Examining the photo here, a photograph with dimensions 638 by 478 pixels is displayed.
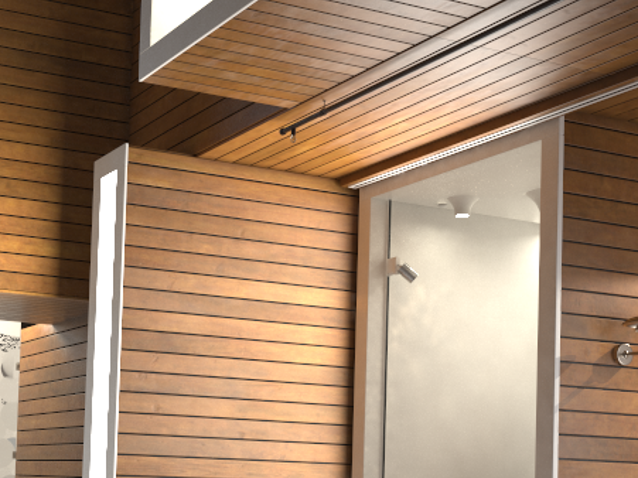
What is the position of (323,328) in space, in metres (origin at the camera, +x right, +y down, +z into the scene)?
(0.03, 0.62, 8.67)

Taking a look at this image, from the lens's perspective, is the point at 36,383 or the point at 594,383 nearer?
the point at 594,383

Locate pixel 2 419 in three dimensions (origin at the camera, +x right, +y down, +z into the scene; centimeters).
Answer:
(-310, 174, 1195)

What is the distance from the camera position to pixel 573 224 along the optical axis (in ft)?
23.6

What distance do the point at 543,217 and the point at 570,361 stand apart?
823 mm

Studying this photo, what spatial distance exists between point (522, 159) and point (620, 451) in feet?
6.04

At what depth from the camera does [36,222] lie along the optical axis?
894 centimetres

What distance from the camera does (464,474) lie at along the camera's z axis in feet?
29.1

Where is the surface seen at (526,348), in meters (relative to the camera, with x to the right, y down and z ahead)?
(1.51, 0.81, 9.33)

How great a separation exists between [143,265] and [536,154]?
250cm

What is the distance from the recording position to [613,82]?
22.0ft

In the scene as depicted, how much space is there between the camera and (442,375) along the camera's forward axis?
8907mm

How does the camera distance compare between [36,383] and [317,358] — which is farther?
[36,383]

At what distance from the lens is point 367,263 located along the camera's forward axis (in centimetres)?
874

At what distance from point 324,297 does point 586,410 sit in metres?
2.26

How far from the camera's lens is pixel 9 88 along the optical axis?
9006 millimetres

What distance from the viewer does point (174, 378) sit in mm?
8030

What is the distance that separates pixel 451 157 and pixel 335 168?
923 millimetres

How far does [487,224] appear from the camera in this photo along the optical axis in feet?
30.5

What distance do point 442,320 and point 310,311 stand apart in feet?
3.23

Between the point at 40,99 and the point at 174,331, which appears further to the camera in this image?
the point at 40,99

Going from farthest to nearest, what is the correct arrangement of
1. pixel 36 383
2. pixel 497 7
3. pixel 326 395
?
pixel 36 383 → pixel 326 395 → pixel 497 7

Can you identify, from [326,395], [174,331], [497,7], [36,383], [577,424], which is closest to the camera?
[497,7]
